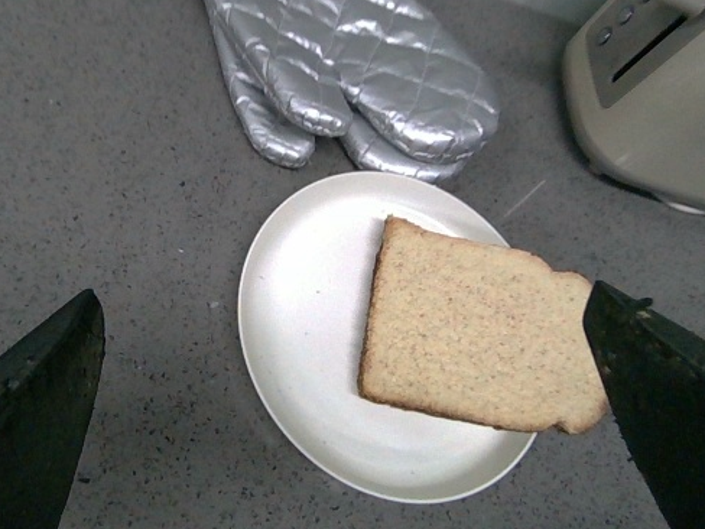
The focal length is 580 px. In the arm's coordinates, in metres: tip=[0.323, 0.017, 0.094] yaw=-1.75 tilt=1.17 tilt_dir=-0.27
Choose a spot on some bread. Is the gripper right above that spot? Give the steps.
Bread: at (474, 337)
Spot straight below the gripper: (192, 501)
Gap right in the image: about 0.146 m
Gap up in the image: about 0.087 m
Image right, in the arm's axes = (cos(yaw), sin(yaw)) = (cos(-1.75), sin(-1.75)) = (-0.178, -0.984)
Image up, in the arm's axes = (-sin(yaw), cos(yaw)) = (0.984, -0.178)
Move = gap right * image right + gap up * image up = 0.146 * (-0.178, -0.984) + 0.087 * (0.984, -0.178) = (0.060, -0.159) m
New position = tip + move = (0.323, 0.017) + (0.060, -0.159) = (0.383, -0.142) m
Length of the move = sqrt(0.060^2 + (-0.159)^2) = 0.170 m
Lined up (within 0.02 m)? 0.170 >= 0.02, so no
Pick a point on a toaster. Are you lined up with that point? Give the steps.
Toaster: at (653, 68)
Spot straight below the gripper: (192, 501)
Gap right in the image: about 0.261 m
Gap up in the image: about 0.252 m
Image right, in the arm's axes = (cos(yaw), sin(yaw)) = (cos(-1.75), sin(-1.75)) = (-0.178, -0.984)
Image up, in the arm's axes = (-sin(yaw), cos(yaw)) = (0.984, -0.178)
Move = gap right * image right + gap up * image up = 0.261 * (-0.178, -0.984) + 0.252 * (0.984, -0.178) = (0.202, -0.302) m
New position = tip + move = (0.323, 0.017) + (0.202, -0.302) = (0.525, -0.285) m
Length of the move = sqrt(0.202^2 + (-0.302)^2) = 0.363 m
Lined up (within 0.02 m)? 0.363 >= 0.02, so no
